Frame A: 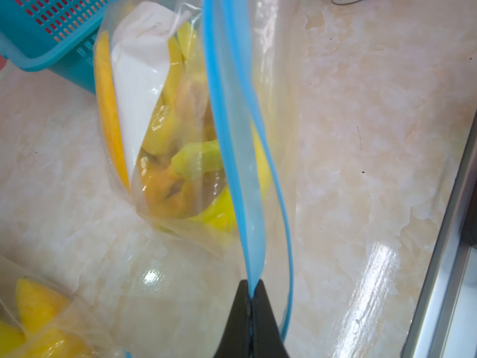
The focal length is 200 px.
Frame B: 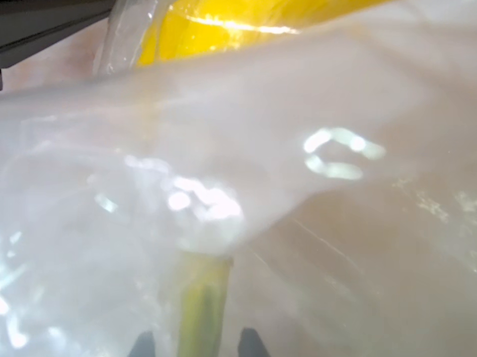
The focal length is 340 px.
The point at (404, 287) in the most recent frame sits 13.7 cm from the camera.
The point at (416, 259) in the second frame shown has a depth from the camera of 13.8 cm.
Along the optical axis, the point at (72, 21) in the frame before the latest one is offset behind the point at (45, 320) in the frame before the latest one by 18.5 cm.
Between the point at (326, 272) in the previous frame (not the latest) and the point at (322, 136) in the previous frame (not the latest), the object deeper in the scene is the point at (322, 136) in the previous frame (not the latest).
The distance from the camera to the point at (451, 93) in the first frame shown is 22.4 cm.
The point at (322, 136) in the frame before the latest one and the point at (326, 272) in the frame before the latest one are 14.2 cm apart.
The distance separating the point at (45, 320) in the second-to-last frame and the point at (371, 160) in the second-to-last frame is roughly 35.8 cm.
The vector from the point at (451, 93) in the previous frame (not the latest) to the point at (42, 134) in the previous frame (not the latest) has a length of 57.3 cm.
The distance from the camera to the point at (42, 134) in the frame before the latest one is 33.3 cm.
